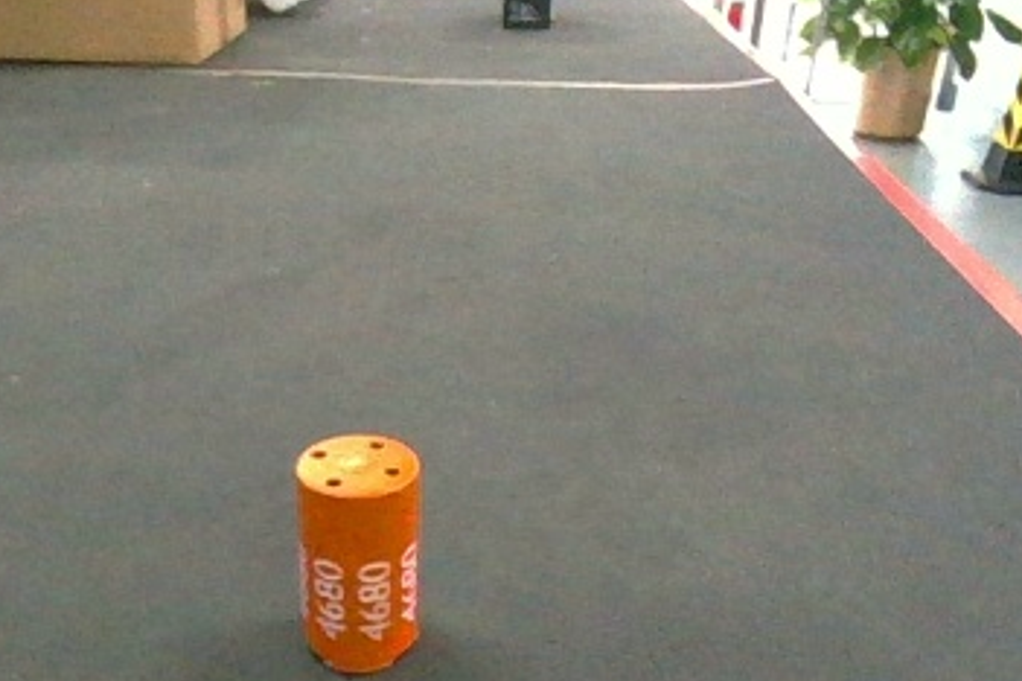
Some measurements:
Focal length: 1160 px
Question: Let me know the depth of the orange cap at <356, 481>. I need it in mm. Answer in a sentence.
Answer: I'd say 412 mm.

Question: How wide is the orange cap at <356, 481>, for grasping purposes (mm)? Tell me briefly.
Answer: 43 mm wide.

